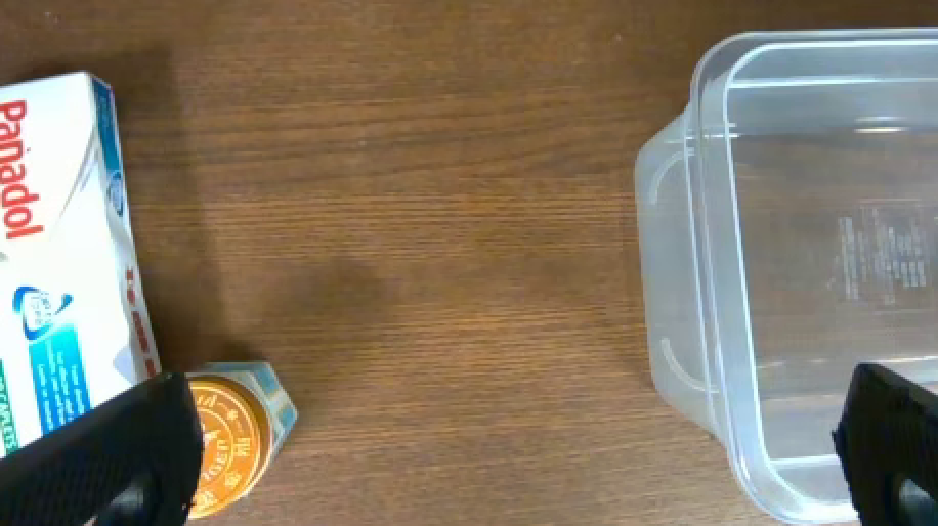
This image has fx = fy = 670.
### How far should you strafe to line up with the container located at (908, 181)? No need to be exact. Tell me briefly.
It comes to 17 cm right.

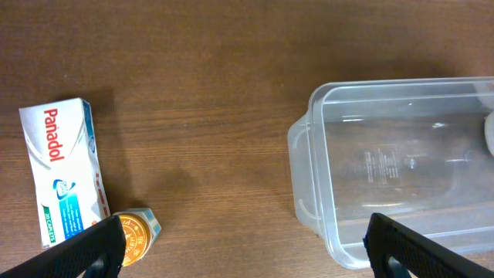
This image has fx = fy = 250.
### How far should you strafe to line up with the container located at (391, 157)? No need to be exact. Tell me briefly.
It comes to 17 cm right.

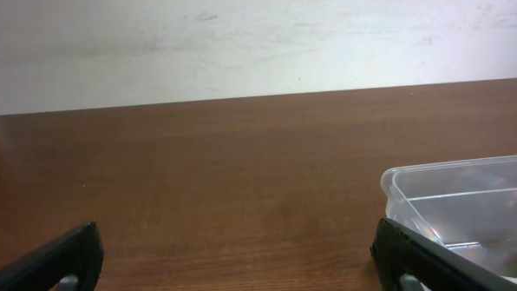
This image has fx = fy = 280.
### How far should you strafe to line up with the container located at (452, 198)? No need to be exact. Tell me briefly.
It comes to 19 cm right.

